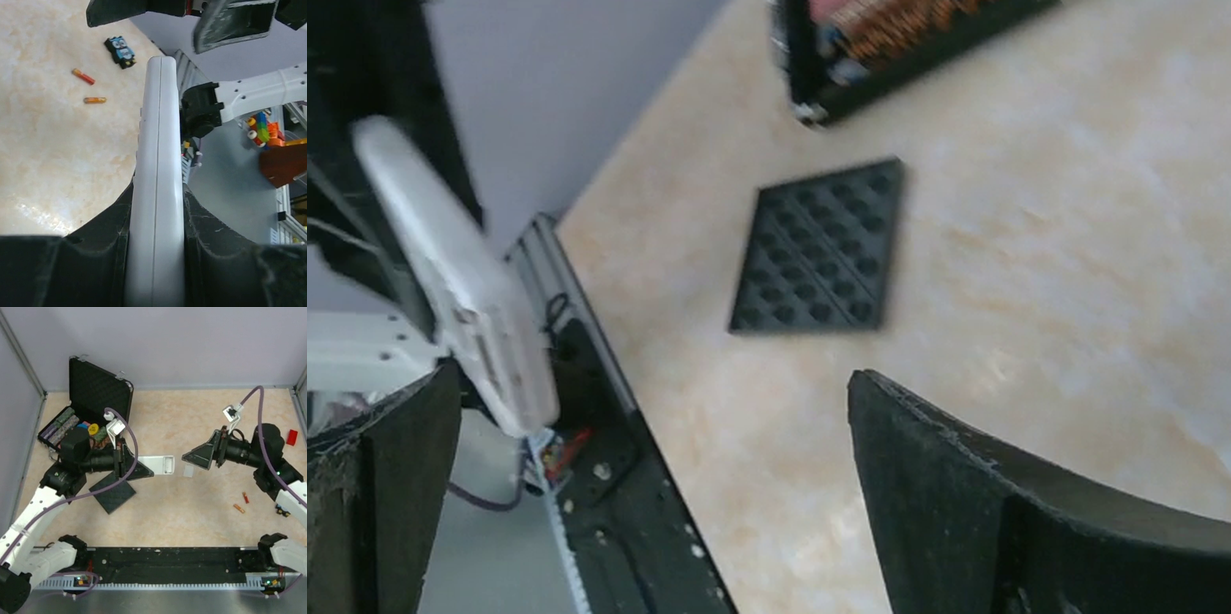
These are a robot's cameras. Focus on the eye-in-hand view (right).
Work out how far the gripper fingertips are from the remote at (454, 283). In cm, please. 5.9
